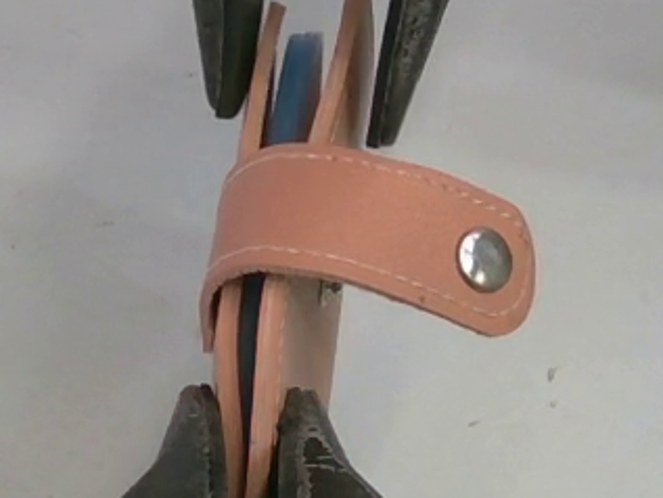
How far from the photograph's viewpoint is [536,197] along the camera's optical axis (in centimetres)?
27.9

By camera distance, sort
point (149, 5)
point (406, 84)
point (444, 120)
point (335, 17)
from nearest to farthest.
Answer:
point (406, 84) → point (444, 120) → point (335, 17) → point (149, 5)

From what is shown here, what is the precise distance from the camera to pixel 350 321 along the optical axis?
261 mm

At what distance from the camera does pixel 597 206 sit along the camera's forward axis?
0.897 ft

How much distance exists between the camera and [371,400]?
0.243 m

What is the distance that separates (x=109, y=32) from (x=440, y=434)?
0.756 ft

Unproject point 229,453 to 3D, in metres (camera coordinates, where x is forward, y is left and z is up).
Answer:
(0.114, 0.013, -0.026)

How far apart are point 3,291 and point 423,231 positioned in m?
0.200

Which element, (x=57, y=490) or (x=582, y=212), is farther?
(x=582, y=212)

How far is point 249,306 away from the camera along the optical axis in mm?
130

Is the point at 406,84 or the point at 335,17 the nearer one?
the point at 406,84

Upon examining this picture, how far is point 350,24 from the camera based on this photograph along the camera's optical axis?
161mm

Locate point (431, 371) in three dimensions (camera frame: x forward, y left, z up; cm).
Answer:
(24.6, -2.7, -3.3)

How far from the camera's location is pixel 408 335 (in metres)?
0.254

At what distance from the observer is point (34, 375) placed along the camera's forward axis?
0.266 meters

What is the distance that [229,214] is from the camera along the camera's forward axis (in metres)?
0.134

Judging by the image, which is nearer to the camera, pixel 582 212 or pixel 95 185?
pixel 582 212

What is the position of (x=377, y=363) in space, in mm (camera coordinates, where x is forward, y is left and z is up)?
(250, -12, -32)

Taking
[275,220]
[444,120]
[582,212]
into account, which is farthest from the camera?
[444,120]

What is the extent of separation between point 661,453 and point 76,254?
18.7 cm

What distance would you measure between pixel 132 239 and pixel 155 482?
20.4cm

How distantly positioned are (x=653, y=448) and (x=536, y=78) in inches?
5.50

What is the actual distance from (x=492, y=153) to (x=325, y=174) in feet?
0.564
